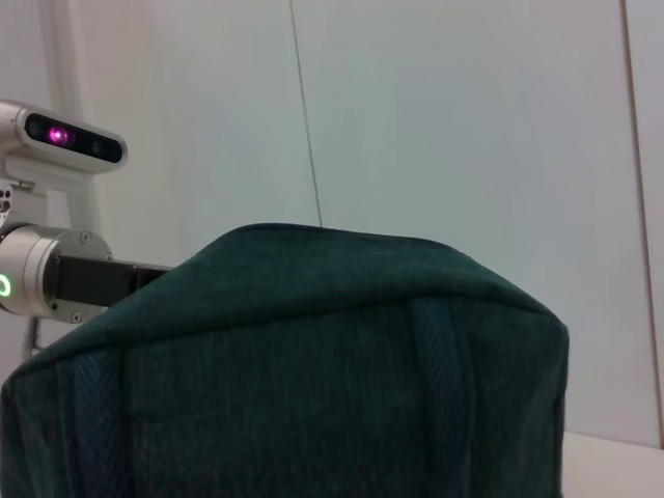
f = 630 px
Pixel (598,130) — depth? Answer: about 48 cm
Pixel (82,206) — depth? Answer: about 128 cm
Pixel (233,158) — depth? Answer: about 85 cm
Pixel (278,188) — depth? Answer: about 79 cm
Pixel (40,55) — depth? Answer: about 124 cm
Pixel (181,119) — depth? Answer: about 94 cm
